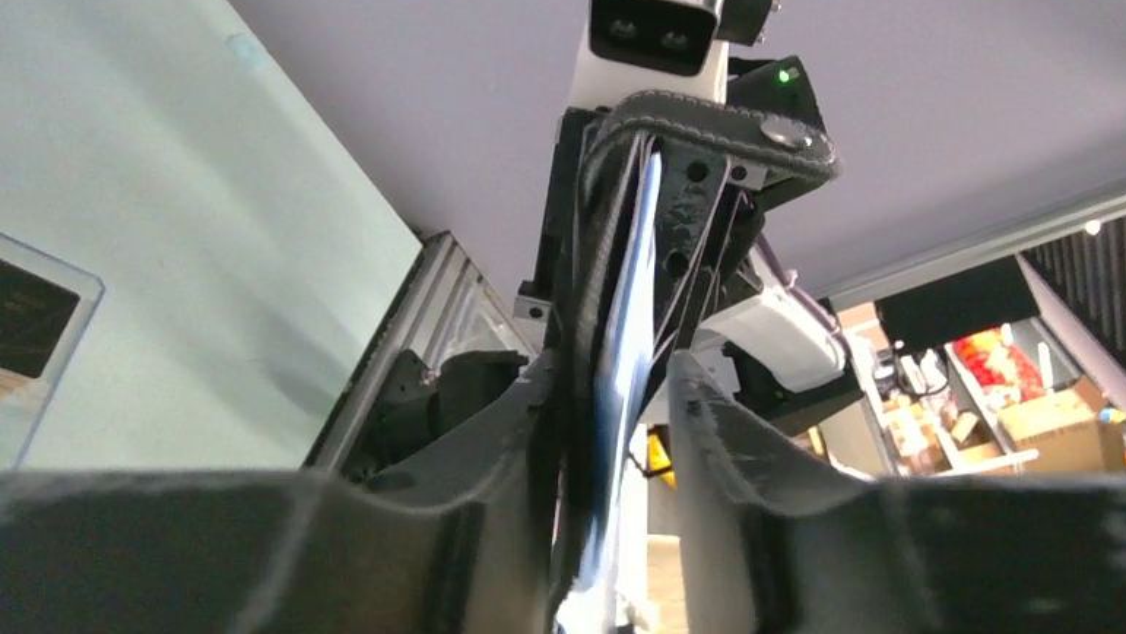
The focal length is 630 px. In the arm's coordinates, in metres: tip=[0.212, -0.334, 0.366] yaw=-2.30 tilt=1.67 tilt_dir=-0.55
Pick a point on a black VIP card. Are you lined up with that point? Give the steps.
Black VIP card: pixel (37, 304)
Spot straight below the gripper: left of the image
Offset right in the image ≈ -0.057 m (measured parallel to the ground, though from here the point appears right of the landing spot)
Offset up in the image ≈ 0.140 m
Image right, in the arm's axes = (cos(yaw), sin(yaw)) = (cos(-2.30), sin(-2.30)) = (-0.666, -0.746)
Image up, in the arm's axes = (-sin(yaw), cos(yaw)) = (0.746, -0.666)
Move = offset right × image right + offset up × image up = -0.057 × (-0.666, -0.746) + 0.140 × (0.746, -0.666) = (0.142, -0.051) m
Target = tip + move = (0.212, -0.334) + (0.142, -0.051) = (0.354, -0.385) m
Distance to move = √(0.142² + (-0.051)²) = 0.151 m
Lined up (within 0.02 m)? 0.151 ≥ 0.02, so no
